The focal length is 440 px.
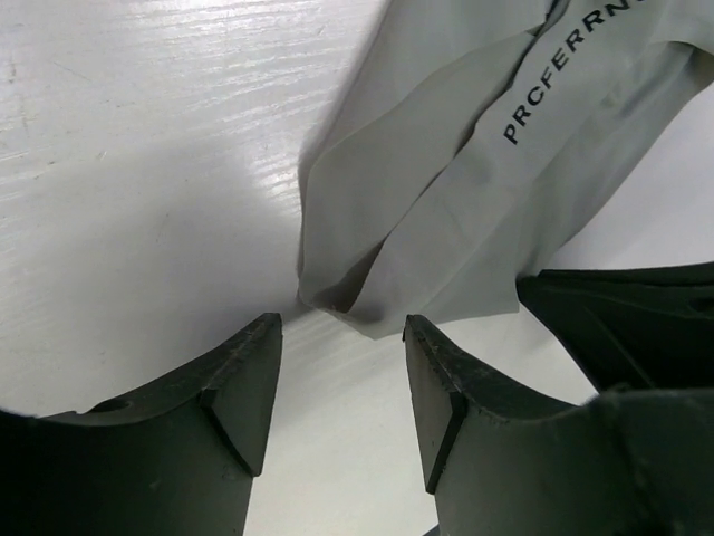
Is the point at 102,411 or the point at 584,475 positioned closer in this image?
the point at 584,475

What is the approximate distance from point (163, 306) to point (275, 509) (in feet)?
0.387

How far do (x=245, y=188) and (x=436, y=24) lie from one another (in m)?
0.079

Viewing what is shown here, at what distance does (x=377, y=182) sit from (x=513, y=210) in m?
0.072

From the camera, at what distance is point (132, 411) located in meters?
0.068

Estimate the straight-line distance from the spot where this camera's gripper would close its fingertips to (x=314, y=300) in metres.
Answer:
0.015

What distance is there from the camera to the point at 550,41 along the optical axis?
0.159 meters

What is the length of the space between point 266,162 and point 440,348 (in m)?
0.073

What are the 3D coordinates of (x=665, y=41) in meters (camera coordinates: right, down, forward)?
(0.137, -0.104, 0.194)

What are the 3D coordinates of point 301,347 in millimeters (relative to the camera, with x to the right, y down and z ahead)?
(-22, 28, 166)

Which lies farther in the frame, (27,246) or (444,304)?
(444,304)

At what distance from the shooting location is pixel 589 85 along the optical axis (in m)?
0.176

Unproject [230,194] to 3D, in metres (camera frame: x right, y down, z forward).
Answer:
(-0.038, -0.023, 0.128)

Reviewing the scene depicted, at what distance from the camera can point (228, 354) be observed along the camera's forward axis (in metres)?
0.104

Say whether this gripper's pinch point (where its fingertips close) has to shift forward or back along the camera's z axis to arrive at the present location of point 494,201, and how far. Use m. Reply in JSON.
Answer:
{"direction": "forward", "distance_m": 0.023}

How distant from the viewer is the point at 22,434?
0.132ft

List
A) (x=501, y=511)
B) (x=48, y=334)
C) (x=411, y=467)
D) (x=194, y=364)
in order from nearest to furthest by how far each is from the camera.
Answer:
(x=501, y=511), (x=194, y=364), (x=48, y=334), (x=411, y=467)

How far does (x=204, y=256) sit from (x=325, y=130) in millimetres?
53

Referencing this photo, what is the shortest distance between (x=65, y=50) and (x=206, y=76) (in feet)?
0.100

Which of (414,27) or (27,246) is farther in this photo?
(414,27)

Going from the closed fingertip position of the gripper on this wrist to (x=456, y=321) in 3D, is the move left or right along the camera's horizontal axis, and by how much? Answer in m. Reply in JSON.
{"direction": "right", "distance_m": 0.051}

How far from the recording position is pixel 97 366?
0.420 ft

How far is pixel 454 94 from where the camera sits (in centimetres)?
15.2

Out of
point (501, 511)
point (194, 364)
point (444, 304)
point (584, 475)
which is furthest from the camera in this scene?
point (444, 304)

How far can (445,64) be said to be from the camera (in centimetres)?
14.5

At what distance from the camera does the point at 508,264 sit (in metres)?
0.205

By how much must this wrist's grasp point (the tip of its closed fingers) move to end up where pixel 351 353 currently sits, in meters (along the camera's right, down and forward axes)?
(0.002, 0.016, 0.031)
